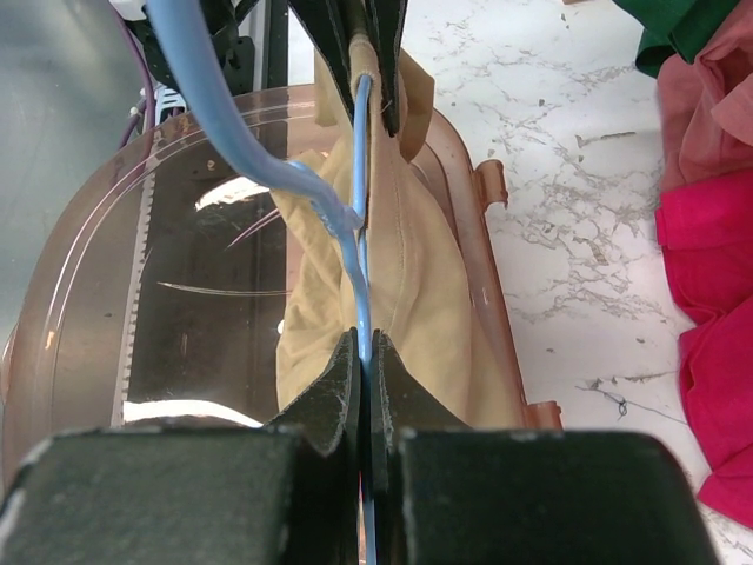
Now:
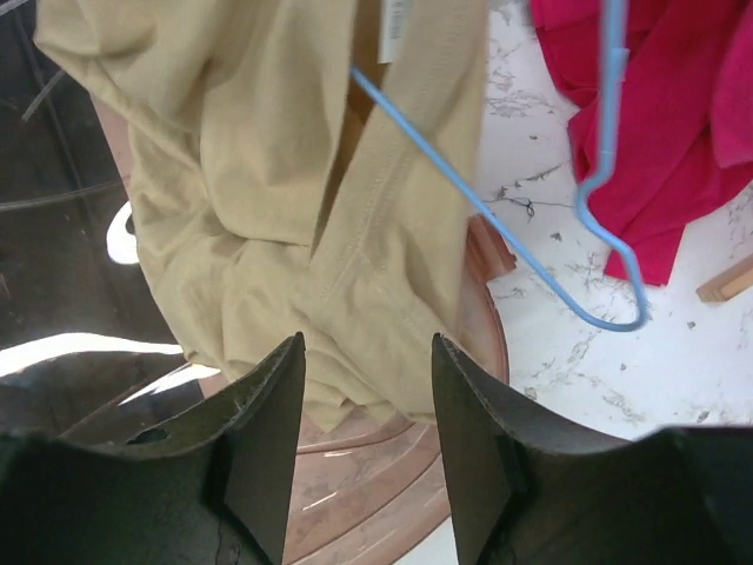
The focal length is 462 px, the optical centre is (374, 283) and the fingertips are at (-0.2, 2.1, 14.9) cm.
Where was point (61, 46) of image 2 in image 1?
[284, 193]
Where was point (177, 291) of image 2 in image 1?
[293, 387]
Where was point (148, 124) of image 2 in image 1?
[318, 257]
